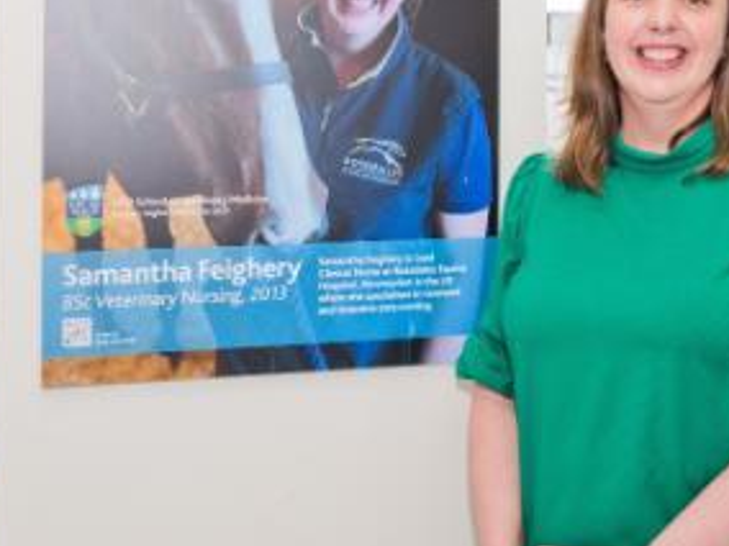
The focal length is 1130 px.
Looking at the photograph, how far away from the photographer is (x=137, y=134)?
1.59 m

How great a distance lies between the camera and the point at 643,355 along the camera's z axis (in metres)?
1.32

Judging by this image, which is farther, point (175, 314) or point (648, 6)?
point (175, 314)

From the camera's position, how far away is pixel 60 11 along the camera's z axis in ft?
5.11

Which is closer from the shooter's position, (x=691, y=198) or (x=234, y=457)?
(x=691, y=198)

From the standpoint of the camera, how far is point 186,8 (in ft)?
5.25

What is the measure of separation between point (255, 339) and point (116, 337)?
0.64 feet

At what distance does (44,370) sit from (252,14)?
58cm

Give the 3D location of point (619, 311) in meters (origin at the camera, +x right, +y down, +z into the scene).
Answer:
(0.30, 0.05, 1.33)

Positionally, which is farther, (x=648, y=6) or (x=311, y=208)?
(x=311, y=208)

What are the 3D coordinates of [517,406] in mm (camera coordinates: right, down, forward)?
(198, 172, 1461)

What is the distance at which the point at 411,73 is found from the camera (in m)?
1.70

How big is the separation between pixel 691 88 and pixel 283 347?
69 centimetres

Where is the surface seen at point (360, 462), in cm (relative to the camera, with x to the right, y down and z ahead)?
(-1, 29, 173)

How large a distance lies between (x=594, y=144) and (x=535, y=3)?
1.41ft

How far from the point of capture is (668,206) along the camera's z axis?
135 centimetres

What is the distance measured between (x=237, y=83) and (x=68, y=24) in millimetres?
242

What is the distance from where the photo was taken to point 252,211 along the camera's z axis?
1.65m

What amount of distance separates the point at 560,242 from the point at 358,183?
384 millimetres

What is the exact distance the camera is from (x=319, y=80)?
5.46 feet

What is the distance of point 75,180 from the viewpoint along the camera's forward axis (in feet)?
5.17
